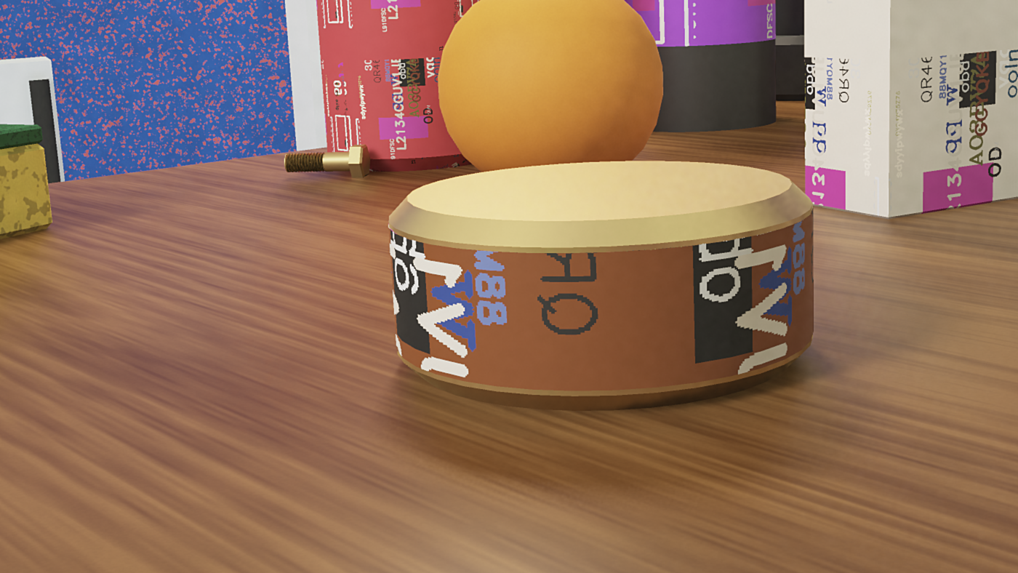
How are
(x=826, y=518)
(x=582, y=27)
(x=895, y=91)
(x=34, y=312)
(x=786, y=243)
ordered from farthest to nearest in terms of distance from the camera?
(x=582, y=27)
(x=895, y=91)
(x=34, y=312)
(x=786, y=243)
(x=826, y=518)

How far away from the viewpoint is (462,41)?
49.7cm

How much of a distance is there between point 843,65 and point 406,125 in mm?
201

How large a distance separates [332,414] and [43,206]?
25.8 cm

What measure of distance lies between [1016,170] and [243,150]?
2.790 m

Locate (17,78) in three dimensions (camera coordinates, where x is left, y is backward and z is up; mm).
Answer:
(671, -1976, 285)

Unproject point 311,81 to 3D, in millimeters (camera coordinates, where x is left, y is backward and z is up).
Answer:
(263, -1927, 274)

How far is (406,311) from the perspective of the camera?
28.0cm

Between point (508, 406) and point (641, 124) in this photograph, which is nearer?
point (508, 406)

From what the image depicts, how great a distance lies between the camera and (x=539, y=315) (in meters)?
0.256

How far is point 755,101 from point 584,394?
451 mm

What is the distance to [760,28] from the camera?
0.679m

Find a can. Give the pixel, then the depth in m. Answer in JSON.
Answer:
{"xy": [603, 283], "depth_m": 0.253}

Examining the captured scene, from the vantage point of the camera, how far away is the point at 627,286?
25.3cm

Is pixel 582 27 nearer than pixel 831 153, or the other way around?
pixel 831 153

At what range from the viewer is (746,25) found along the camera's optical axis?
2.208 ft

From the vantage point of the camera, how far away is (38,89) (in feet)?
6.505

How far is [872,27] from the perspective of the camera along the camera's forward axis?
42.8cm
